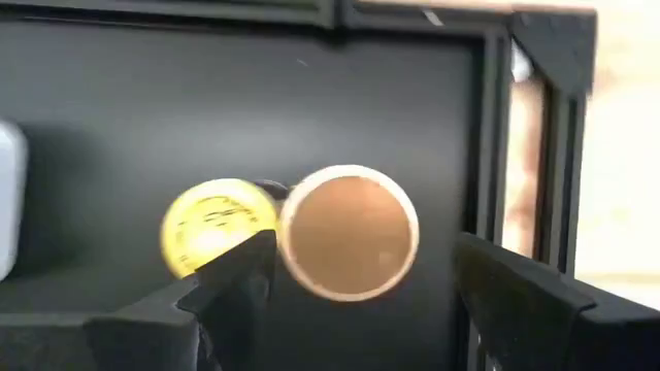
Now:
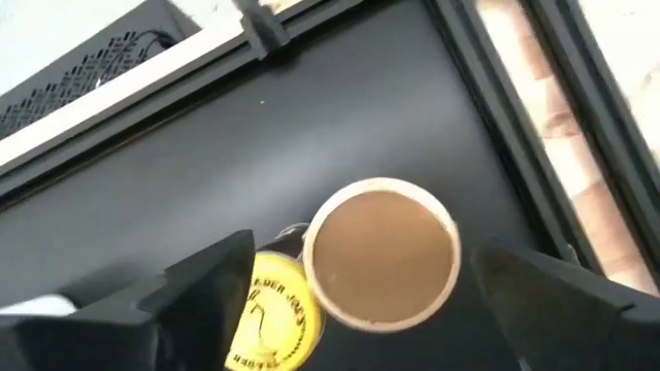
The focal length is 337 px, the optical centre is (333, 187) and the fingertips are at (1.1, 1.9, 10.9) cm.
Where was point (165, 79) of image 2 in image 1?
out of view
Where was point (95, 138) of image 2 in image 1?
[124, 5]
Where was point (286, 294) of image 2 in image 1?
[254, 224]
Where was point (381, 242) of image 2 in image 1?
[356, 221]
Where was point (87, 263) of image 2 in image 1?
[58, 114]
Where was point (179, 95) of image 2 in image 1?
[230, 14]
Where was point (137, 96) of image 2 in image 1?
out of view
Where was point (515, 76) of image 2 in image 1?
[510, 157]
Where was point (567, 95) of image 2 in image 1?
[538, 195]
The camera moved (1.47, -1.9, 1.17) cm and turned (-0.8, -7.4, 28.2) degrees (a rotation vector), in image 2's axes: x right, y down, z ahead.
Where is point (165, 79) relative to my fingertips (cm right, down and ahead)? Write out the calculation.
Match in image 1: out of view, so can't triangulate
Depth by eye ≈ 22.2 cm
Right of the camera ≈ -11.2 cm
Down from the camera ≈ -7.2 cm
From the fingertips = (right, down, depth) - fingertips = (-11.2, -7.2, 22.2) - (1.1, 1.9, 10.9) = (-12.3, -9.1, 11.3) cm
Between the fingers? no
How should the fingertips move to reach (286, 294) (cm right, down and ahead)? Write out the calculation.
Match in image 1: (254, 224)
Lens distortion: small
Without the rotation = (254, 224) rotated by (0.8, 7.4, -28.2) degrees = (322, 241)
Shift in y = 241 - 294 = -53 px
Pixels from centre = 241 - 187 = 54 px
Depth = (focal length · move down - pixels from centre · move ahead) / shift = (337 · (-1.9) - 54 · 1.17) / (-53) = (-640.3 - 63.18) / (-53) = -703.48 / (-53) = 13.3 cm
Right of the camera = (x - centre x) · depth / focal length = (286 - 333) · 13.3 / 337 = -1.9 cm
Down from the camera = (y - centre y) · depth / focal length = (294 - 187) · 13.3 / 337 = 4.2 cm
From the fingertips = (right, down, depth) - fingertips = (-1.9, 4.2, 13.3) - (1.1, 1.9, 10.9) = (-3.0, 2.3, 2.4) cm
Between the fingers? no
